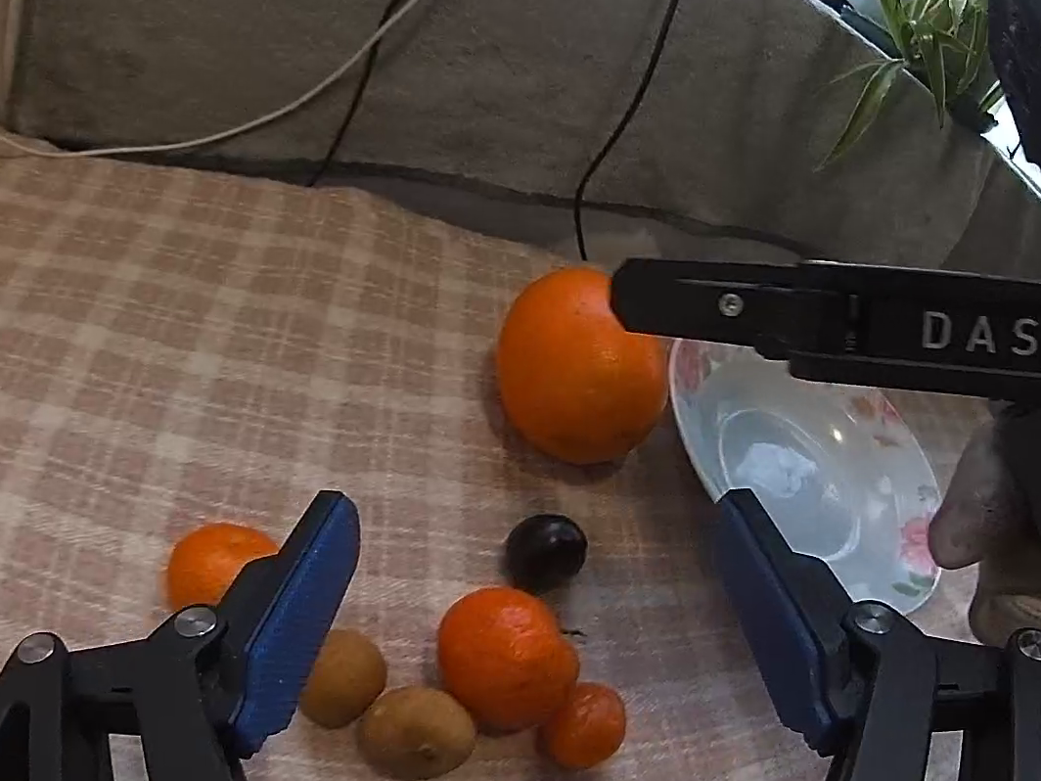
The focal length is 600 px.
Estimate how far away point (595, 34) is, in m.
0.278
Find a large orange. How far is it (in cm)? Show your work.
Pixel: (579, 385)
Endpoints: (516, 298), (638, 444)
Apparent size = √((638 - 516)² + (444 - 298)²) = 190 px
Physical size ≈ 7.0 cm
Distance = focal length · physical size / apparent size = 600 · 7.0 / 190 = 22.1 cm
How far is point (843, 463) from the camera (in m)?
0.296
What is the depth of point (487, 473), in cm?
21.9
